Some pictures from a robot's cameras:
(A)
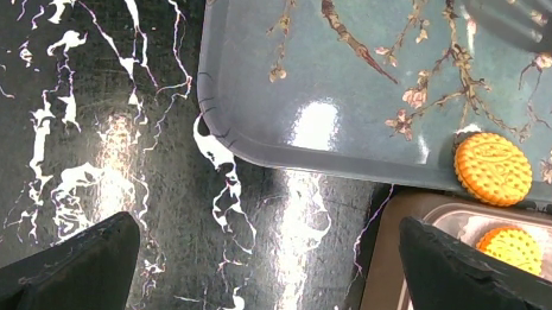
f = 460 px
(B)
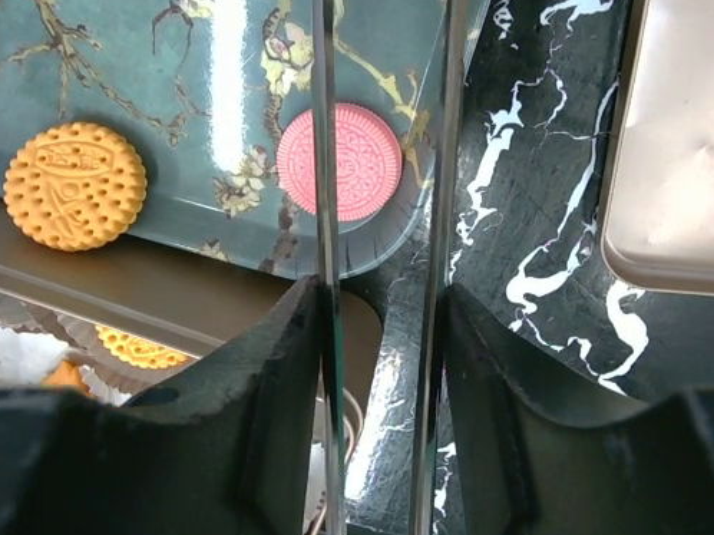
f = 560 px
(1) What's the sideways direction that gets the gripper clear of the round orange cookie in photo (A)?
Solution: left
